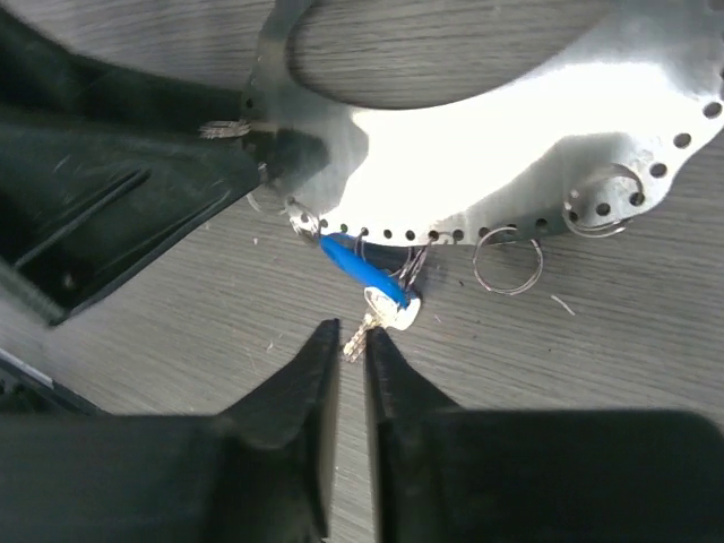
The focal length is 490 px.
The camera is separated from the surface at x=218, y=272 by 10 inches.
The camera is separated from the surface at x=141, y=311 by 12 inches.
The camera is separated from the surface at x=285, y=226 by 9 inches.
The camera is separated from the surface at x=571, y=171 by 6 inches.
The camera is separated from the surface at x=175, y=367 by 12 inches.
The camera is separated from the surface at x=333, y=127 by 8 inches.
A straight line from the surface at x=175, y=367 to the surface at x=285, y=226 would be 6 inches long.
